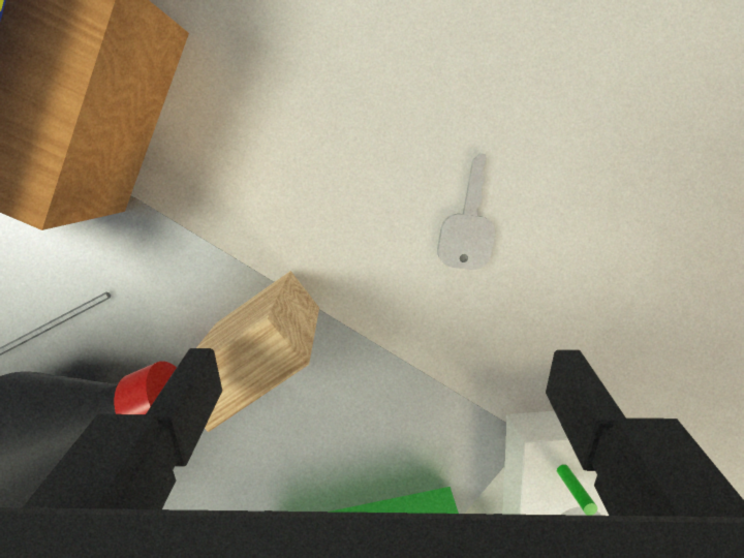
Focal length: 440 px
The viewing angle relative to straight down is 16°.
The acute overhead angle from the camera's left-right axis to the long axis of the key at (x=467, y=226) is 83°.
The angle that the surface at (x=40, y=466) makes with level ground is 31°.
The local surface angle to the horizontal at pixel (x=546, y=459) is 0°.
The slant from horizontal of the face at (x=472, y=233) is 0°.
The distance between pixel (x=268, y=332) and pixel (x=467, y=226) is 10.0 cm.
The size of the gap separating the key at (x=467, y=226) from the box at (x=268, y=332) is 5.9 cm.
